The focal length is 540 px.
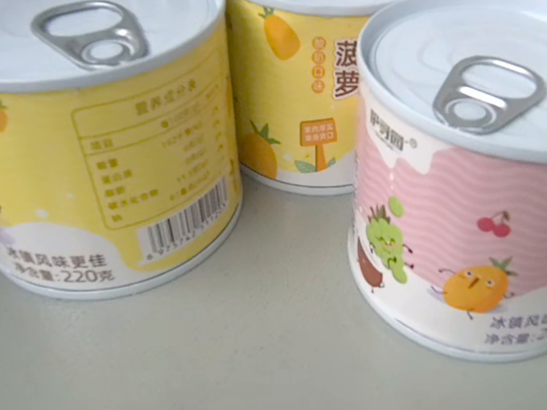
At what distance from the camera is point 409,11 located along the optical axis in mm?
146

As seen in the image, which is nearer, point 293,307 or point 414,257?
point 414,257

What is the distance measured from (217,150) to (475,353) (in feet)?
0.281

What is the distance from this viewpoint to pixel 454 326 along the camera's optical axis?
13.1 centimetres

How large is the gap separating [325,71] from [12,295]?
0.103 metres

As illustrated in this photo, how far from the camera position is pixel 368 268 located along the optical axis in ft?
0.478

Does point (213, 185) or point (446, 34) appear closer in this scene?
point (446, 34)

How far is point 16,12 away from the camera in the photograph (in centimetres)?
14.7

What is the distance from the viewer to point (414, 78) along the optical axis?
122 millimetres

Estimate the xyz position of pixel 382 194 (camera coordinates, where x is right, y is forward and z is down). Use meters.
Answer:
(0.027, 0.126, -0.002)

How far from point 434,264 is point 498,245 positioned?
1.6 cm

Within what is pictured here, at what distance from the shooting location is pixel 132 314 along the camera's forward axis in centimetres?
15.4

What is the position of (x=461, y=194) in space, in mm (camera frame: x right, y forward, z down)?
(39, 108, -2)

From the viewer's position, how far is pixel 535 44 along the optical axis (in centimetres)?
13.2

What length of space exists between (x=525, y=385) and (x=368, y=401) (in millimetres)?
40

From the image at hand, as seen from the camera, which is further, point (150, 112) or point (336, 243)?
point (336, 243)

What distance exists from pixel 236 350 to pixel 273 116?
2.64 inches

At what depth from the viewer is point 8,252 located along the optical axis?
155 millimetres

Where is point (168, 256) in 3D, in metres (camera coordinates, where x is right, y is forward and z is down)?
(-0.027, 0.157, 0.013)

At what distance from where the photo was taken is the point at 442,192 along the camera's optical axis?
4.36 inches

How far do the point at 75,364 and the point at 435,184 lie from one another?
96 mm
